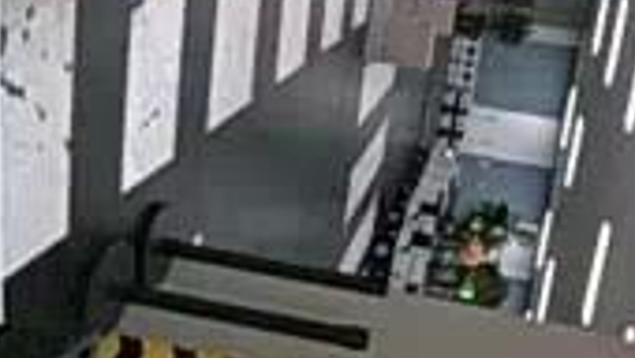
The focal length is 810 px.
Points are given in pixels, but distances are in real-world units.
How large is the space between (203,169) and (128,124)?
2.593ft

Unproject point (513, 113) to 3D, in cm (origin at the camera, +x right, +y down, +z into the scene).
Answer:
(372.0, -123.7, 1501.6)

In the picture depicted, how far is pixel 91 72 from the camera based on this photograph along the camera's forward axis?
241.4 cm

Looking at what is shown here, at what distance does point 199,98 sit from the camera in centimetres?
327.3

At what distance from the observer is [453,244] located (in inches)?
456.16

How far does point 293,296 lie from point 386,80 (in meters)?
5.025

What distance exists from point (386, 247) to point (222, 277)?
6.142 m

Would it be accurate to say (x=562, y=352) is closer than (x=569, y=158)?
Yes

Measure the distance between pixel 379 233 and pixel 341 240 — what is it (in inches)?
93.35

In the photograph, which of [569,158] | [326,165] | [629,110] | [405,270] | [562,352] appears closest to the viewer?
[562,352]

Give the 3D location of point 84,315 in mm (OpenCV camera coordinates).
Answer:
(-721, 420, 2688)

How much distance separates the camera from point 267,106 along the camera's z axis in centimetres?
424.2

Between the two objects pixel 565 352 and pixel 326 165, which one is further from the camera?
pixel 326 165

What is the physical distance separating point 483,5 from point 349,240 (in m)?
8.030

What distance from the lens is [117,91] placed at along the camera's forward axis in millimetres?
2595

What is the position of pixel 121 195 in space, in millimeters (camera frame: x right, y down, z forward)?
(-639, 48, 2784)

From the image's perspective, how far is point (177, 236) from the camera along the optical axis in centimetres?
337.2

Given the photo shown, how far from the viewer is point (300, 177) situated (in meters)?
5.244

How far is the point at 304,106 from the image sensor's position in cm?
502.7

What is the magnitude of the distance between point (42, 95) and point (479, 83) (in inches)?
531.16

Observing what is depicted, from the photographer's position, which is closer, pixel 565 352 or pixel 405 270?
pixel 565 352

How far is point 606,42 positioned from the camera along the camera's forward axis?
1109.0cm

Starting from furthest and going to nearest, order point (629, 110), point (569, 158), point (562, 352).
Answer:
point (569, 158)
point (629, 110)
point (562, 352)
